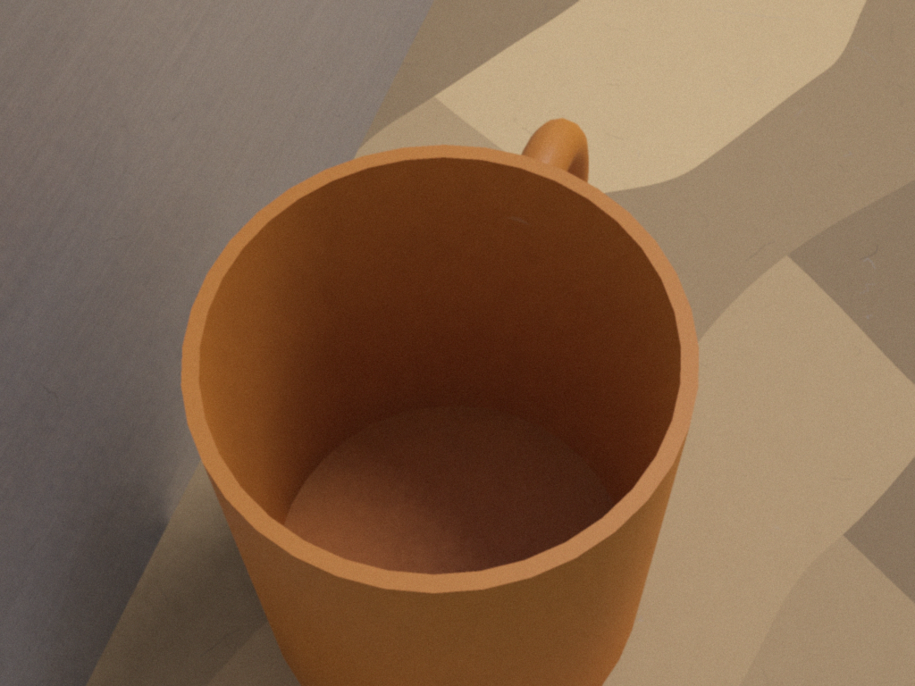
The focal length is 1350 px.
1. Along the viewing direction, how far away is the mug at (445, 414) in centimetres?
33.4
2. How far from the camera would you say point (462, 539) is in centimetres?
31.7
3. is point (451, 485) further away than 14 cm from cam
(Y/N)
Y
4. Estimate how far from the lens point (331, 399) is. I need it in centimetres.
31.1
